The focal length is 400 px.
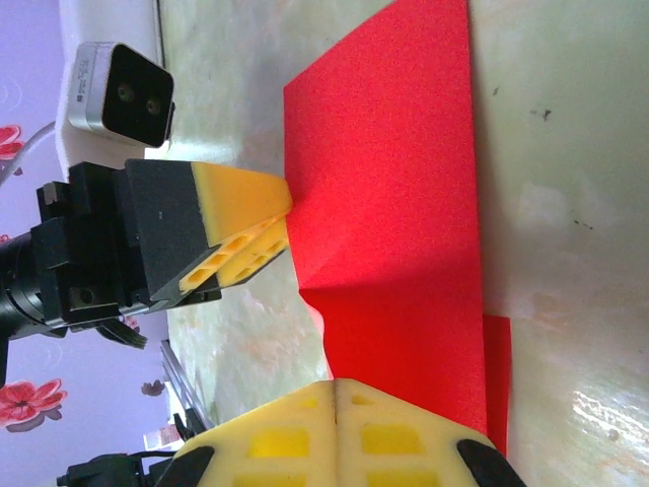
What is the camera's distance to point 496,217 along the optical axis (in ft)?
0.373

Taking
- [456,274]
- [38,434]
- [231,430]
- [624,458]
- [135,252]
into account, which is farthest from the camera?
[38,434]

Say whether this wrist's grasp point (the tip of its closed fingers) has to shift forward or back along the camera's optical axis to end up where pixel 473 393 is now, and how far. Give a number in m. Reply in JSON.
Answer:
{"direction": "forward", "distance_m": 0.026}

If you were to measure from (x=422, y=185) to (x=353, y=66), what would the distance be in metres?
0.060

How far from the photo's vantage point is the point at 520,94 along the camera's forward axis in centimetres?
10.3

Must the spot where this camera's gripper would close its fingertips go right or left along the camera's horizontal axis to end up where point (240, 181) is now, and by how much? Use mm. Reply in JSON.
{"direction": "left", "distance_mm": 37}

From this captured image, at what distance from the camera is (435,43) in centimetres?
12.3

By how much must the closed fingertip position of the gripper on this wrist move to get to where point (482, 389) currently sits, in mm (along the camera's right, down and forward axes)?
(44, 7, 24)

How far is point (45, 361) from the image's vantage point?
0.622 metres

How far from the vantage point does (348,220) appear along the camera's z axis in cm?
15.7

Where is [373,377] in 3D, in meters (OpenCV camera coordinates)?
(0.018, 0.051, 0.150)

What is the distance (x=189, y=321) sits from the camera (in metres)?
0.493

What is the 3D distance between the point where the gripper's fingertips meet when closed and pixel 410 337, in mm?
51

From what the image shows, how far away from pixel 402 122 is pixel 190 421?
0.507m

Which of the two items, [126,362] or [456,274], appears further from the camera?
[126,362]

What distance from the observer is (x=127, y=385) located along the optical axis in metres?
0.694

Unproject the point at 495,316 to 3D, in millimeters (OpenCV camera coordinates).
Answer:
(50, 21, 117)

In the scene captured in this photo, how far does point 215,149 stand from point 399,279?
0.240 m

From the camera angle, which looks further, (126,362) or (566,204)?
(126,362)

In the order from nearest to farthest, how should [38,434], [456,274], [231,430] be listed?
[231,430], [456,274], [38,434]

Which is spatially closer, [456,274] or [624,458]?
[624,458]

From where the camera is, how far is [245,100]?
26.2 cm

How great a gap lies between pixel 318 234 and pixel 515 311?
0.087 m

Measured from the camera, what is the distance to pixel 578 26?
90 mm

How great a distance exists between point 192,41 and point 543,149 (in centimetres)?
34.7

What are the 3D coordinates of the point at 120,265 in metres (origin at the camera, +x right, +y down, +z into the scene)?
(-0.090, 0.009, 0.171)

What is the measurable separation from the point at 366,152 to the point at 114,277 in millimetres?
121
